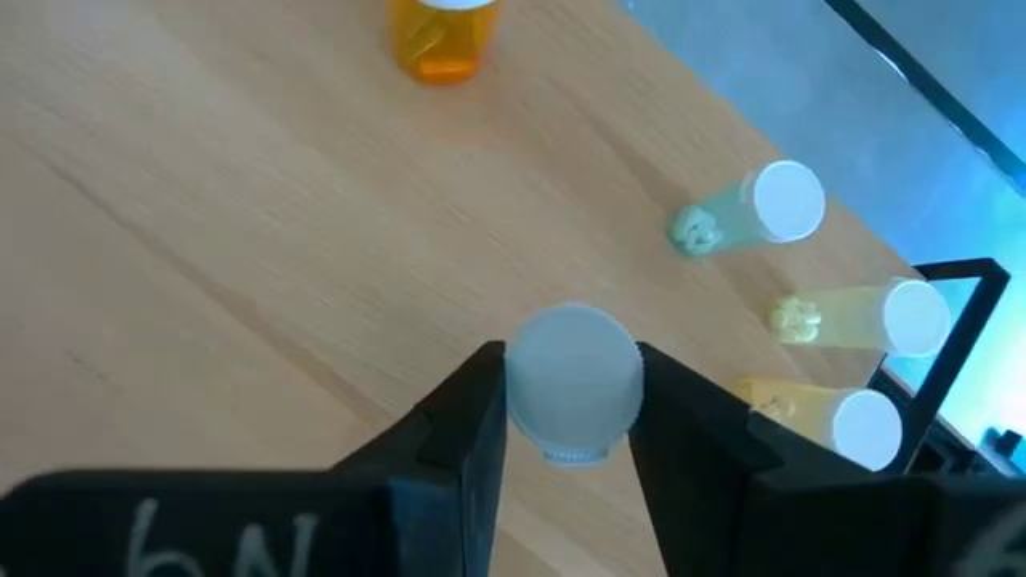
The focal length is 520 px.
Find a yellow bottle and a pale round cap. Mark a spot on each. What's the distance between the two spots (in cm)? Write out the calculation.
Yellow bottle: at (443, 29), depth ≈ 18.9 cm
Pale round cap: at (868, 419), depth ≈ 16.8 cm
Difference in the image plane ≈ 19.6 cm
Depth difference = 18.9 - 16.8 = 2.1 cm
Distance = √(difference in the image plane² + depth difference²) = √(19.6² + 2.1²) = 19.7 cm
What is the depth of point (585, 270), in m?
0.212
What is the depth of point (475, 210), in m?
0.206
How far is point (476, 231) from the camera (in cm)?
20.5
